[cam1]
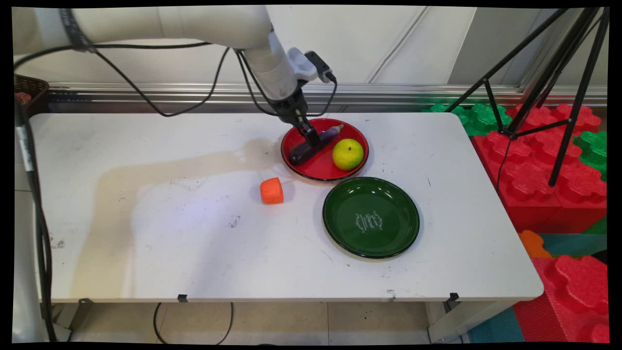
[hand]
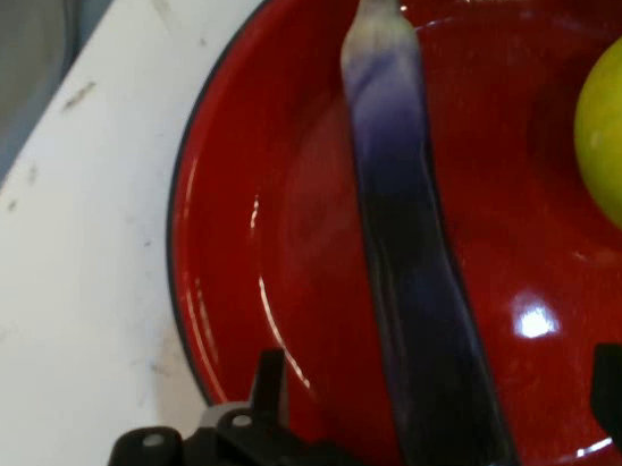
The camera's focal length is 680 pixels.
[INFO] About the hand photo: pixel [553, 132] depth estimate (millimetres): 270
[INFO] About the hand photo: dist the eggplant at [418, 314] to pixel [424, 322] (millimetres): 3
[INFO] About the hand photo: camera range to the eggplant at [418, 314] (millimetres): 235
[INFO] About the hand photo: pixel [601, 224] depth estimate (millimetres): 264
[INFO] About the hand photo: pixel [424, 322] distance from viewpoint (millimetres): 234
